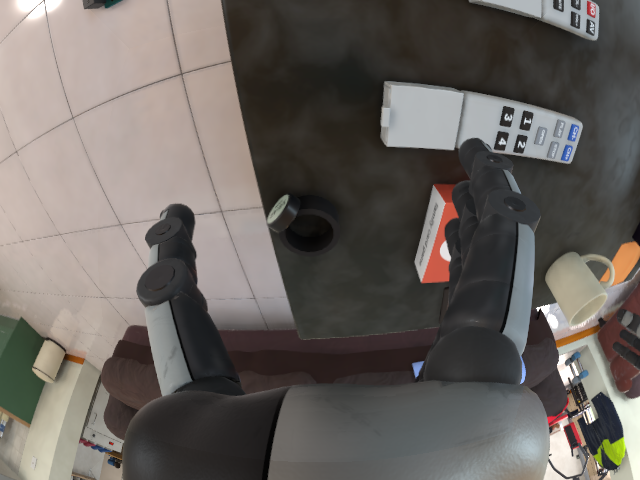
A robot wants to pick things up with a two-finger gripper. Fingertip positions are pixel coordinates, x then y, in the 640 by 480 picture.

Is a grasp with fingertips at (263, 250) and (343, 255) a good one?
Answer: No

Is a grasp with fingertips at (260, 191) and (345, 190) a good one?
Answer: No

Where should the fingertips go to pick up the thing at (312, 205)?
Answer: [[260, 219], [349, 224]]

